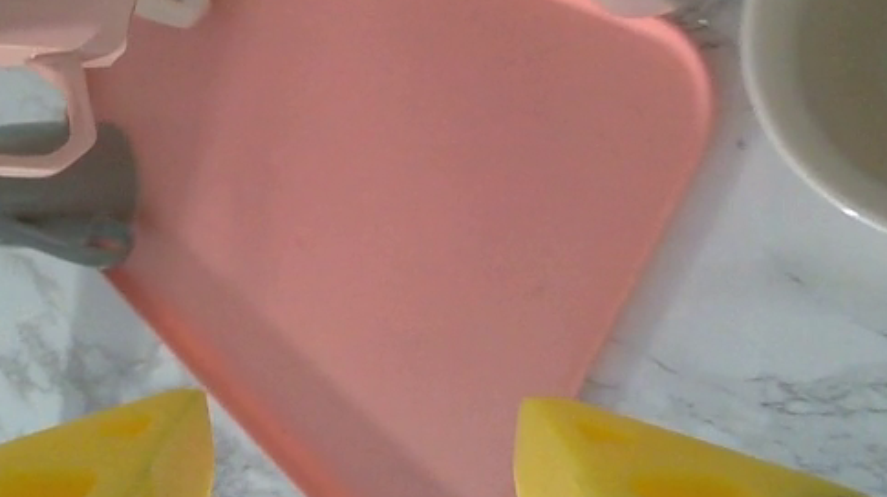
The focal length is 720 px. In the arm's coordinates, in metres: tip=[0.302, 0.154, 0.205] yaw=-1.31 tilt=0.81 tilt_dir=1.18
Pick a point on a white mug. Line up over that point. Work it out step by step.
White mug: at (845, 6)
Going straight down, the gripper lands at: (735, 272)
Gap right in the image ≈ 0.039 m
Gap up in the image ≈ 0.071 m
Image right, in the arm's axes = (cos(yaw), sin(yaw)) = (cos(-1.31), sin(-1.31)) = (0.258, -0.966)
Image up, in the arm's axes = (-sin(yaw), cos(yaw)) = (0.966, 0.258)
Move = gap right × image right + gap up × image up = 0.039 × (0.258, -0.966) + 0.071 × (0.966, 0.258) = (0.079, -0.019) m
New position = tip + move = (0.302, 0.154) + (0.079, -0.019) = (0.381, 0.135) m
Length of the move = √(0.079² + (-0.019)²) = 0.081 m
Lined up already (within 0.02 m)? 0.081 ≥ 0.02, so no
